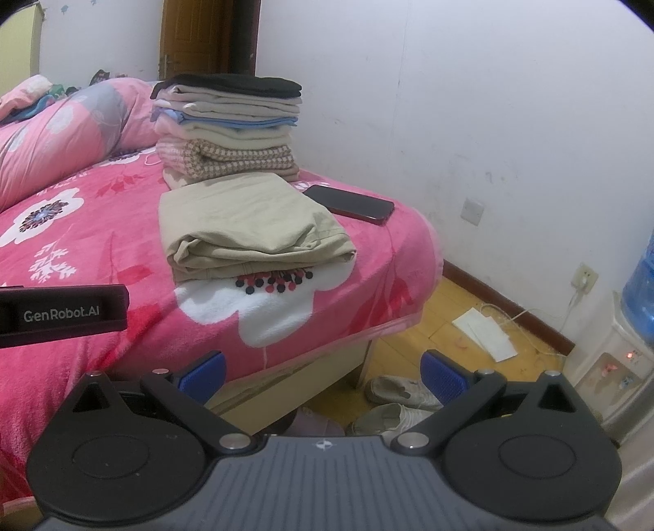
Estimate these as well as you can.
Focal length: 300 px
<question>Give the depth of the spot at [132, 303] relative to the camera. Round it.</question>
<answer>Maybe 27 cm.</answer>
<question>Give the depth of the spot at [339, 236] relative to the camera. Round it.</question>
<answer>Maybe 38 cm.</answer>
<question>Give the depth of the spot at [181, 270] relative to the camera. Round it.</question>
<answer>Maybe 30 cm.</answer>
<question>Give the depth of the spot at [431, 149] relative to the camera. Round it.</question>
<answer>Maybe 110 cm.</answer>
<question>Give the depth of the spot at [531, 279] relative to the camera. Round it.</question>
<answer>Maybe 95 cm.</answer>
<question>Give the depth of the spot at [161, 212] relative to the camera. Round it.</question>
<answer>Maybe 38 cm.</answer>
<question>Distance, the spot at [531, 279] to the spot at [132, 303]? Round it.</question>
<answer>Around 119 cm.</answer>
